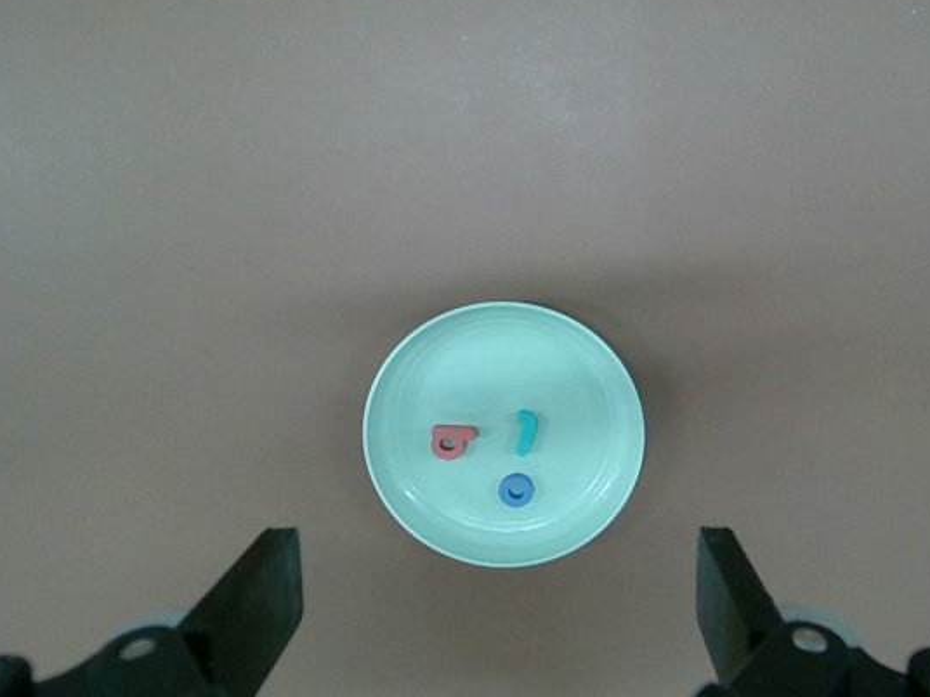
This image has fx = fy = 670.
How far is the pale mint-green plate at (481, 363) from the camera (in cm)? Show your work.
Physical span ≈ 19.8 cm
Opposite edges: (363, 434), (644, 434)
Span in pixels = 644 - 363 = 281 px
Depth = focal length * physical span / span in pixels = 670 * 19.8 / 281 = 47.2 cm
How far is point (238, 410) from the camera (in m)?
0.494
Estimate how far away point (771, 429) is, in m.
0.496
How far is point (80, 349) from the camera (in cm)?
48.6
